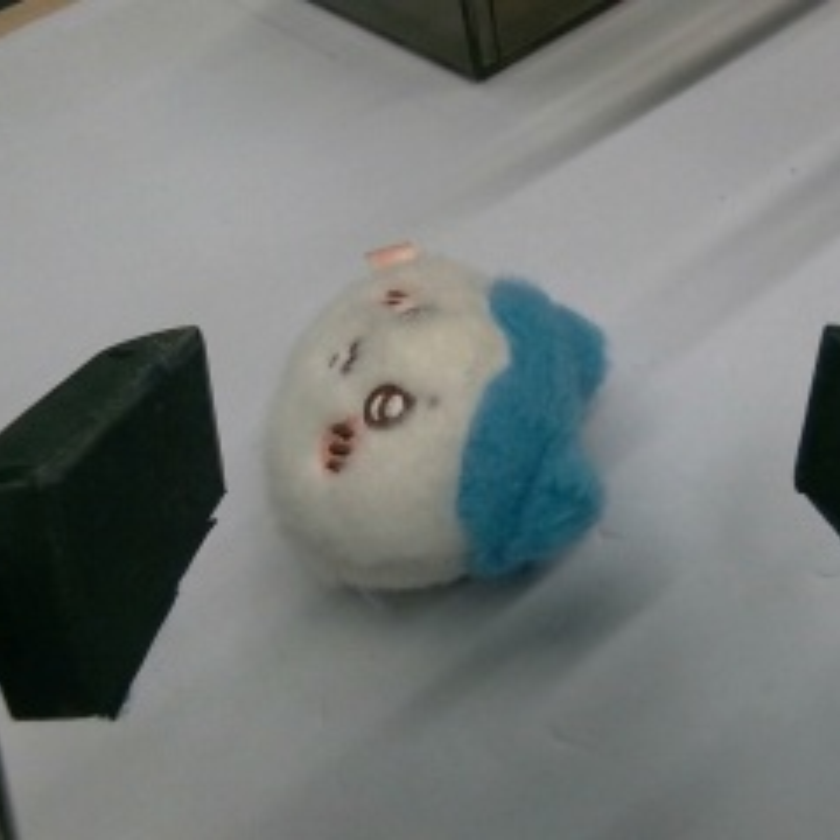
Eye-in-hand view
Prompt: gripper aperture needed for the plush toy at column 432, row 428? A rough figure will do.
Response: 5 centimetres

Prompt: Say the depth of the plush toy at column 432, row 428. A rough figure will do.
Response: 11 centimetres

